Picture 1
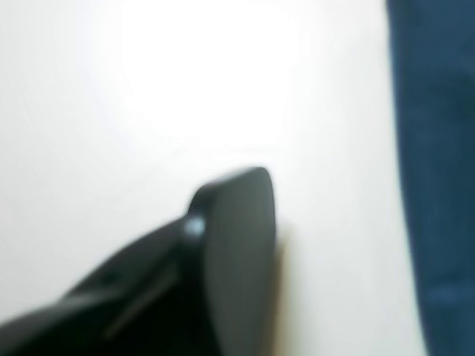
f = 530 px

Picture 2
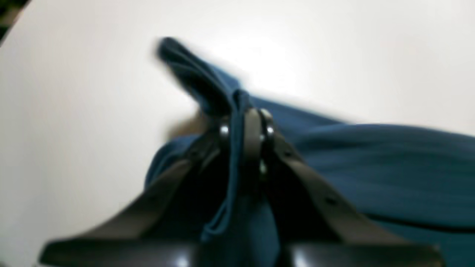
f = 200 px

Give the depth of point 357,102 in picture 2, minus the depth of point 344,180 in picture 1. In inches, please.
3.6

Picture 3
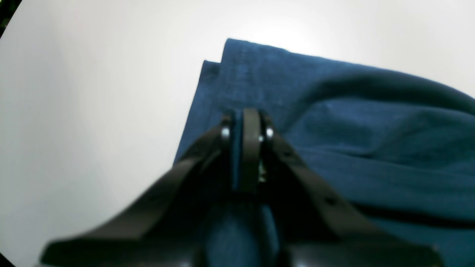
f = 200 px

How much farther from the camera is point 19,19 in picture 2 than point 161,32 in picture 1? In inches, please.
4.4

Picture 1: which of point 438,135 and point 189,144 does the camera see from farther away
point 189,144

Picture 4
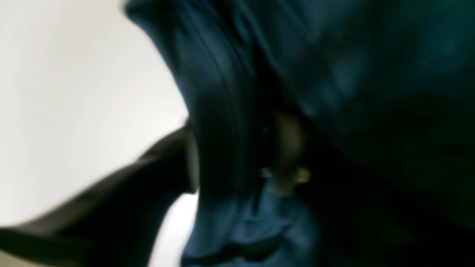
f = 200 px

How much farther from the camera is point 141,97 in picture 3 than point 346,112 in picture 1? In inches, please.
1.6

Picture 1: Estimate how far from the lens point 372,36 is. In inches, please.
5.5

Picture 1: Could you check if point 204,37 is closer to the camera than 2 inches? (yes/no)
no

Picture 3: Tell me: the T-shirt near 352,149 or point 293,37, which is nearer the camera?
T-shirt near 352,149

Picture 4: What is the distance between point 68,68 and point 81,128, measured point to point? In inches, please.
1.4

